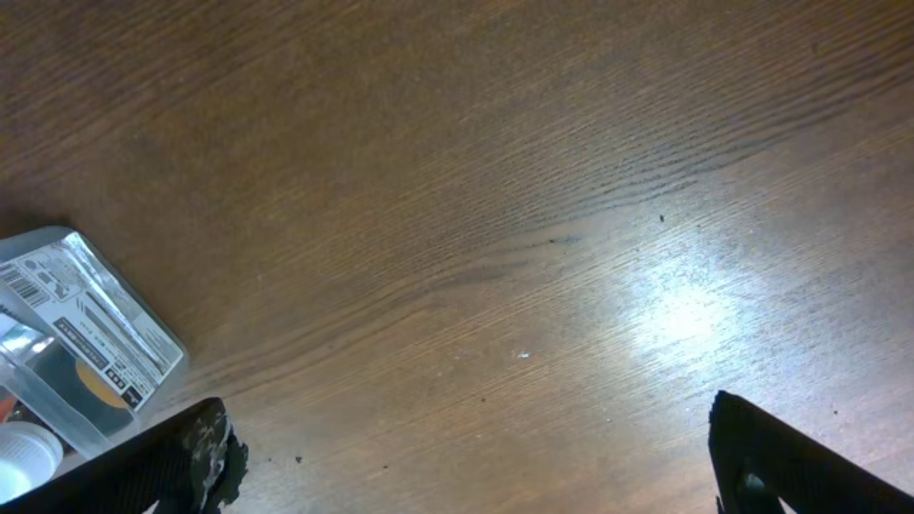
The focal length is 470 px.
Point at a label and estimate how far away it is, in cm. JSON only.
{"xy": [109, 333], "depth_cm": 23.9}
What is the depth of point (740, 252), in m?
0.295
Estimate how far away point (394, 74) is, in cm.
24.6
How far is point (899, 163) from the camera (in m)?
0.280
